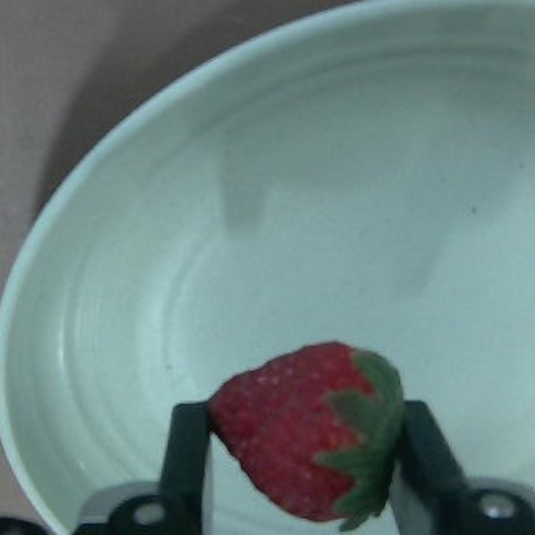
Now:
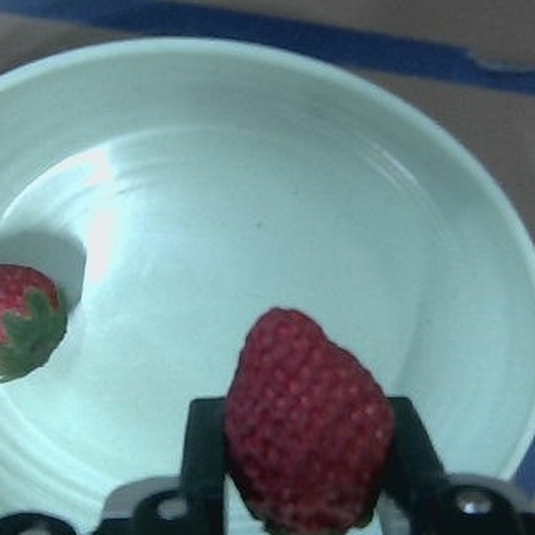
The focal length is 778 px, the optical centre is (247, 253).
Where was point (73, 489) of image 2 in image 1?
[250, 523]
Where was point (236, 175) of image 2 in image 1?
[457, 152]
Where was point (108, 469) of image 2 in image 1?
hidden
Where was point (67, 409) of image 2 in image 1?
hidden
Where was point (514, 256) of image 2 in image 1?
out of view
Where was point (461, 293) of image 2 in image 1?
out of view
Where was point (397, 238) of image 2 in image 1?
out of view
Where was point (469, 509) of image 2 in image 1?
on the gripper
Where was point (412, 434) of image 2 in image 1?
on the gripper
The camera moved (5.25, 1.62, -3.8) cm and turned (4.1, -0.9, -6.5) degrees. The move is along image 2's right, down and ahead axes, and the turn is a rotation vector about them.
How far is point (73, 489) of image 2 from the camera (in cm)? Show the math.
In image 1: (250, 523)
Lens distortion: small
With the camera's turn undone = (250, 523) rotated by (-4.1, 0.9, 6.5) degrees = (228, 586)
Parallax in x = 228 - 73 = 155 px
Pixels from centre = 228 - 247 = -19 px
Depth = (focal length × move right - pixels from centre × move ahead) / parallax = (778 × 5.25 - (-19) × (-3.8)) / 155 = (4084.5 - 72.2) / 155 = 4012.3 / 155 = 25.9 cm
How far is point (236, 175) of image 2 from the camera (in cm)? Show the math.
In image 1: (457, 152)
Lens distortion: small
With the camera's turn undone = (457, 152) rotated by (-4.1, 0.9, 6.5) degrees = (476, 233)
Parallax in x = 476 - 236 = 240 px
Pixels from centre = 476 - 247 = 229 px
Depth = (focal length × move right - pixels from centre × move ahead) / parallax = (778 × 5.25 - 229 × (-3.8)) / 240 = (4084.5 - (-870.2)) / 240 = 4954.7 / 240 = 20.6 cm
